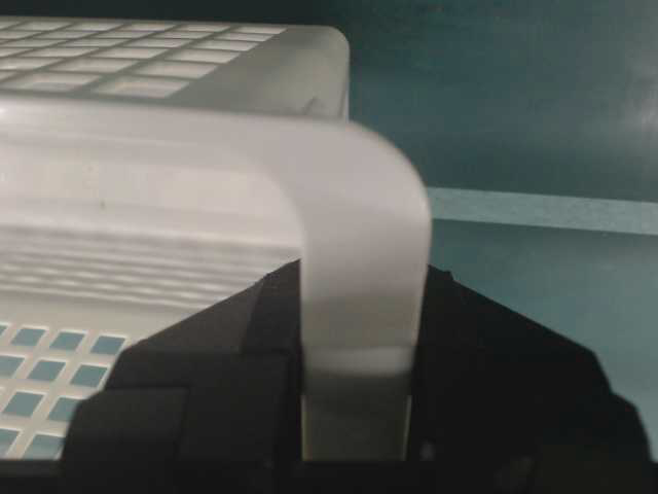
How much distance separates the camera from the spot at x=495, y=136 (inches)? 8.1 in.
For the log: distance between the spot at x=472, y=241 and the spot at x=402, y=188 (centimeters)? 13.6 cm.
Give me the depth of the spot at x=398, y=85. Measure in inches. 7.9 in.
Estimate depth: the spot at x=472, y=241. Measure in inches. 8.8 in.
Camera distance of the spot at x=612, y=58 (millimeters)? 188 mm.
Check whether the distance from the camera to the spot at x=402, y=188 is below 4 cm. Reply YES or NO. NO.
